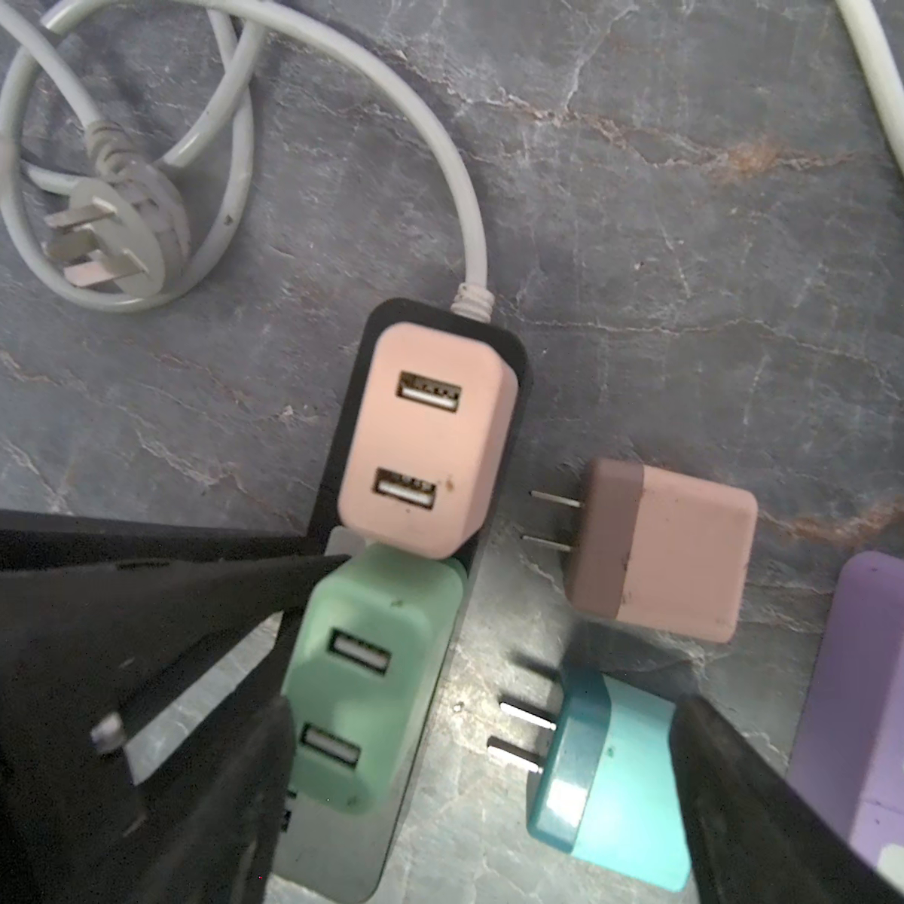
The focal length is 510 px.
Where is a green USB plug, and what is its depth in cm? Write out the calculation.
Pixel: (380, 616)
Endpoints: (293, 652), (425, 695)
Apparent size = √((425 − 293)² + (695 − 652)²) = 139 px
Physical size ≈ 2.7 cm
Distance = focal length × physical size ÷ apparent size = 510 × 2.7 ÷ 139 = 9.9 cm
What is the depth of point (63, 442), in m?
0.19
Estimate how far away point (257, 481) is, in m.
0.18
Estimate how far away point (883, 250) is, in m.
0.16
